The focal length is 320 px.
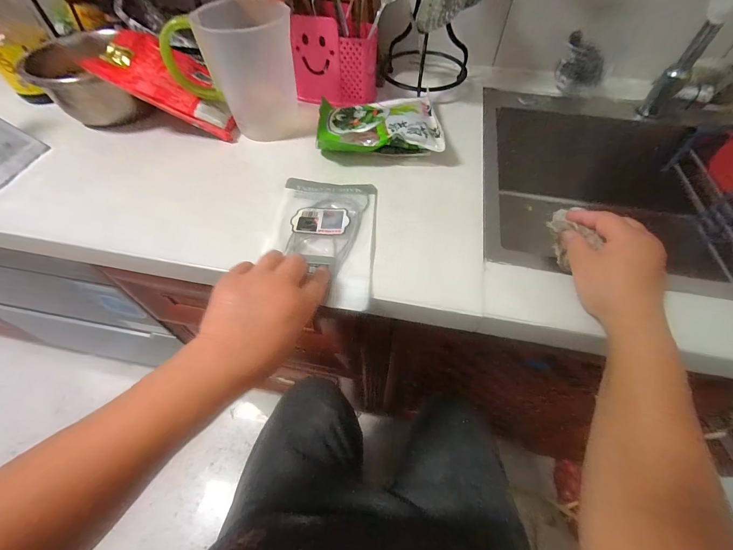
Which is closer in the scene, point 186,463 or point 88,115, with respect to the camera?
point 88,115

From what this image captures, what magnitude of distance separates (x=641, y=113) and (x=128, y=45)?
905 millimetres

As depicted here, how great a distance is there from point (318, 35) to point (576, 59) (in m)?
0.474

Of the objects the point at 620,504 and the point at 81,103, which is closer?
the point at 620,504

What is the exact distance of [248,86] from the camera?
49.7 cm

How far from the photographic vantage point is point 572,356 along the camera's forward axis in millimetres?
486

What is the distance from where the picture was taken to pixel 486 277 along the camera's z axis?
380 mm

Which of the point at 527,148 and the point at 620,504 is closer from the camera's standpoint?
the point at 620,504

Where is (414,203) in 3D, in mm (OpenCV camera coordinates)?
(69, -103, 461)

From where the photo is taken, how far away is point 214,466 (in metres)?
1.029

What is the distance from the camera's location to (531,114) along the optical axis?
0.665 metres

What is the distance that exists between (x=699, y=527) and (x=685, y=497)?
1.7 cm

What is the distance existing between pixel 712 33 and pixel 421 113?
441 millimetres

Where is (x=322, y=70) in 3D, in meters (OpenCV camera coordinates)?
(-0.077, -0.359, 0.561)

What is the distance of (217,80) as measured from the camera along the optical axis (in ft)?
1.556

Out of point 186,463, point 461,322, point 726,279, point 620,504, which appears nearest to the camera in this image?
point 620,504

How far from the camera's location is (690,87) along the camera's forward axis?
21.39 inches

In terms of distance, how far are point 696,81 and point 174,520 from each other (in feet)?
5.235

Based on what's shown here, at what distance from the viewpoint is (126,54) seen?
49.7 cm

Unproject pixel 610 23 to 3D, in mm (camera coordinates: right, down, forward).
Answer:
(419, -432, 550)

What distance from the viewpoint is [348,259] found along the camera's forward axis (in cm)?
39.1

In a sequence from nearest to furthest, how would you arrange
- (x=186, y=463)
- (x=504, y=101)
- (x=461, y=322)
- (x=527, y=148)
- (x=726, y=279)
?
1. (x=461, y=322)
2. (x=726, y=279)
3. (x=504, y=101)
4. (x=527, y=148)
5. (x=186, y=463)

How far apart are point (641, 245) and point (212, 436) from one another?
1.195m
